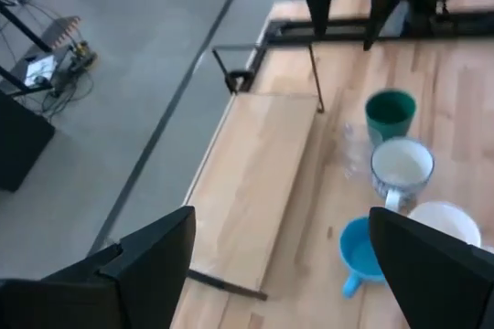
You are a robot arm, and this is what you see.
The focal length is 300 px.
Question: Scanning the photo from top to bottom, do you reach the handle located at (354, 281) after the white mug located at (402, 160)?
Answer: yes

Question: If the picture stays fixed, which way must the frame move to put the blue cup in the centre, left or right?
Answer: right

Question: A caption banner slides in from one edge of the photo. From which edge, bottom or top, must it come to cover the blue cup before the white mug?
Answer: bottom

Question: Which vertical edge of the frame is the closest one to the handle, left or right?
Answer: right

